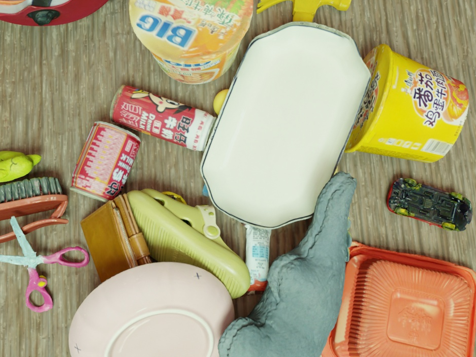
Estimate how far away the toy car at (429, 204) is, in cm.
60.6
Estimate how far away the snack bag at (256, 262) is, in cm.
60.1
